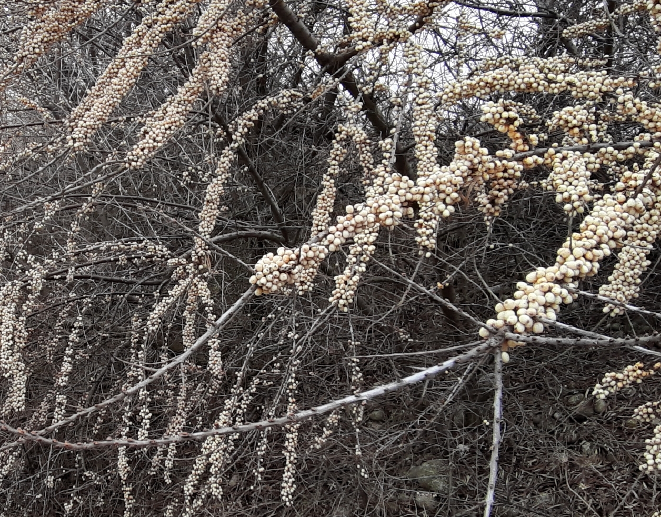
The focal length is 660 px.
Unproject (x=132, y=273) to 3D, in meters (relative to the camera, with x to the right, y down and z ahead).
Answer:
(-1.20, 0.09, 3.95)

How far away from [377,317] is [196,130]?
1.42 meters

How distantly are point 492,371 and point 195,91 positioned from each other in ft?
6.18

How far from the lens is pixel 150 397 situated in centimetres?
328

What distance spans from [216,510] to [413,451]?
3.48 feet

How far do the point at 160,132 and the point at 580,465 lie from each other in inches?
97.8

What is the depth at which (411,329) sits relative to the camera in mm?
3662

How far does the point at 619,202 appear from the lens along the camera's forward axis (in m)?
1.70

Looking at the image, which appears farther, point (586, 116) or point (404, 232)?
point (404, 232)

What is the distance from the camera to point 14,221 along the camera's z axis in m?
2.89

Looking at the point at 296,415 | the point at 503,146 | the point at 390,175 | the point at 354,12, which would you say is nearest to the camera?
the point at 296,415

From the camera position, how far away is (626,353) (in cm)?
335

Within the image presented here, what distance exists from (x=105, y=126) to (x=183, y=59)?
0.60 meters

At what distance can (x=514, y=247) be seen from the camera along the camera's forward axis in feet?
9.96

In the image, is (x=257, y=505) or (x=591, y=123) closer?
(x=591, y=123)

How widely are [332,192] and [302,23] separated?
129 cm

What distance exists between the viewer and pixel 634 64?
3513 millimetres

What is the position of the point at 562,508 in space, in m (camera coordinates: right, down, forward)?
(1.03, 1.11, 3.14)

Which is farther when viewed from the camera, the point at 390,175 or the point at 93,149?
the point at 93,149

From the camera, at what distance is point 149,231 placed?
144 inches

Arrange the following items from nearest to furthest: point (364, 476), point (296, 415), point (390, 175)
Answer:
1. point (296, 415)
2. point (390, 175)
3. point (364, 476)

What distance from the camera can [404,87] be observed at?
263 cm

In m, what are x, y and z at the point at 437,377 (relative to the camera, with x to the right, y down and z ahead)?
(0.54, 0.60, 3.50)
